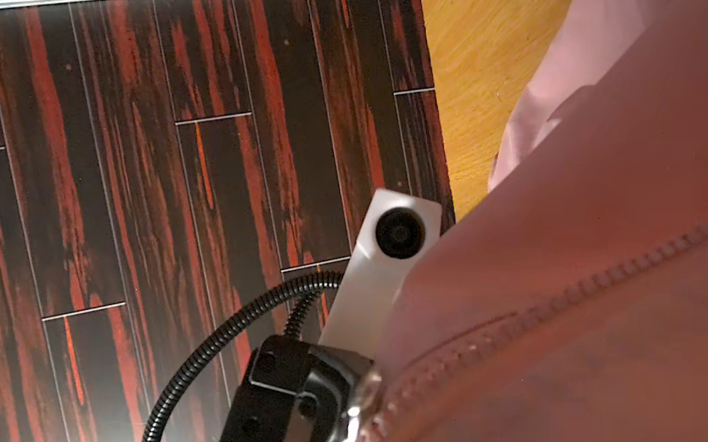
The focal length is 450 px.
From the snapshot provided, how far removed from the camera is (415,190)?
2.404ft

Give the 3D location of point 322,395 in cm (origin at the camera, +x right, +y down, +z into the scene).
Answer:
(-1.1, 5.9, 15.7)

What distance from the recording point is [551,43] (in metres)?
0.399

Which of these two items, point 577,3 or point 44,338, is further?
point 44,338

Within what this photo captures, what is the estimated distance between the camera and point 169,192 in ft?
2.203

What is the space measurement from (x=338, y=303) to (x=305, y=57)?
58.3cm

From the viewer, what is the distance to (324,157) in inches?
28.05

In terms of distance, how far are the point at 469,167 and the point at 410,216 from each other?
41.7cm

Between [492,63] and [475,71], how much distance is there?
41 mm

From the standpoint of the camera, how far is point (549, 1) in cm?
39.5

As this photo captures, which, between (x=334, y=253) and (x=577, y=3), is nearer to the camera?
(x=577, y=3)

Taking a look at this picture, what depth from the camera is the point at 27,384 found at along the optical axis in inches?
24.61

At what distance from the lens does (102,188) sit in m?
0.657

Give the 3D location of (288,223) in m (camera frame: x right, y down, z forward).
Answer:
(-0.100, 0.007, 0.697)

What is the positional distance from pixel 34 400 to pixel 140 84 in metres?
0.448

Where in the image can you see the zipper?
(646, 265)

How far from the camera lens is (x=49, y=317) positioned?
63.5cm
